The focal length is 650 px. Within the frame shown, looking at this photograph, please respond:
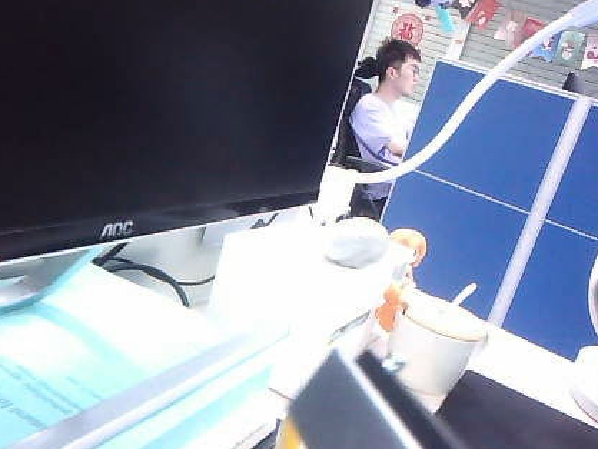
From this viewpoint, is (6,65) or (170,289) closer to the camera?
(6,65)

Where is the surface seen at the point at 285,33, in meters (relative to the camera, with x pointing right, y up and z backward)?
(-0.009, 0.127, -0.434)

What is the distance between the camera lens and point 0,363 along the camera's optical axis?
14.17 inches

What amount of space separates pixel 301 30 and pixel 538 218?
2.036 meters

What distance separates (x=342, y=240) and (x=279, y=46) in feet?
0.830

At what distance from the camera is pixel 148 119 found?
342mm

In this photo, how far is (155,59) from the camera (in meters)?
0.332

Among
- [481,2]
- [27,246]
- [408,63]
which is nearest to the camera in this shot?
[27,246]

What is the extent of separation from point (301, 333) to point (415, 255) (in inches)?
11.53

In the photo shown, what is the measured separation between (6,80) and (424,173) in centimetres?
235.3

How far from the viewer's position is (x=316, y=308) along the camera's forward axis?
0.573 metres

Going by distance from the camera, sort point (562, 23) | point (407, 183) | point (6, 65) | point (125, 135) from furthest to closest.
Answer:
1. point (407, 183)
2. point (562, 23)
3. point (125, 135)
4. point (6, 65)

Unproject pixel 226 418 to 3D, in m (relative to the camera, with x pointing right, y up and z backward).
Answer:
(-0.045, -0.122, -0.412)

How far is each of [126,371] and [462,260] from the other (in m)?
2.181

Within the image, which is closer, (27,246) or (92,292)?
(27,246)

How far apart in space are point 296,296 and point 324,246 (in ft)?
0.274

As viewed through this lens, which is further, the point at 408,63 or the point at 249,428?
the point at 408,63

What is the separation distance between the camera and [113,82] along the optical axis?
312mm

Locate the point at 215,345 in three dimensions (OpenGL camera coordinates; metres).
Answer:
(-0.056, -0.082, -0.440)

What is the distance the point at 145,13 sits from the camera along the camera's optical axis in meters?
0.315

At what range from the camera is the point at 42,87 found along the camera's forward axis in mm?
277

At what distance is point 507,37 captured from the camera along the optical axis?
4.856 metres

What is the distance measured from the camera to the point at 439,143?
719 mm
